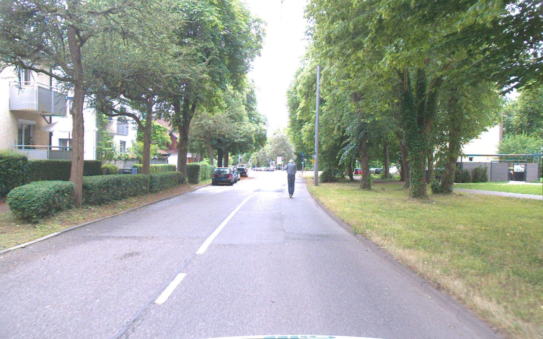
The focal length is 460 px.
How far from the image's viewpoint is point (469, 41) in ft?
22.1

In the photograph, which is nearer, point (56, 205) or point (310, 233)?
point (310, 233)

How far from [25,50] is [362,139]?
2105 centimetres

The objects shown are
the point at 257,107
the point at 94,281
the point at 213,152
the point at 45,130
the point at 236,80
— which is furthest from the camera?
the point at 257,107

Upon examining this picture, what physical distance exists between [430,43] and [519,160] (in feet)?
179

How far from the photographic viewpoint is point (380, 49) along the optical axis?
887 cm

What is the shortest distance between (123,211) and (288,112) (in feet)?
131

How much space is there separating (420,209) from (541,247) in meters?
8.01

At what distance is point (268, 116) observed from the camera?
228ft

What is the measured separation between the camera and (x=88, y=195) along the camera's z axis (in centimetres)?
1439

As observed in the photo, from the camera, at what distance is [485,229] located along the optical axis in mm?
11388

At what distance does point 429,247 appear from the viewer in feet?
27.4

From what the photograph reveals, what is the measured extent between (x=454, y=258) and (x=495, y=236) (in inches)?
138

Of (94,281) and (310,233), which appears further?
(310,233)

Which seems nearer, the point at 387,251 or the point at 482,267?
the point at 482,267

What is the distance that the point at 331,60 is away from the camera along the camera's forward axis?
37.6ft

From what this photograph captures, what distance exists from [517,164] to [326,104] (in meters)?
22.8

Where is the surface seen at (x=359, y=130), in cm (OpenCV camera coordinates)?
(542, -225, 2966)

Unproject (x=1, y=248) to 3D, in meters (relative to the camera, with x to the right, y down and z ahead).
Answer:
(-4.96, 1.41, 8.25)

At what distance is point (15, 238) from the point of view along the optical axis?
9.26 m

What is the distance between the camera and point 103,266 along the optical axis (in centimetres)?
699

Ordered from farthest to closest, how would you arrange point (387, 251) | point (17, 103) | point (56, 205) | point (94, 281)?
point (17, 103) > point (56, 205) > point (387, 251) > point (94, 281)

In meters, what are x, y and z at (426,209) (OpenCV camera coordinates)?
(5.41, 1.47, 16.35)
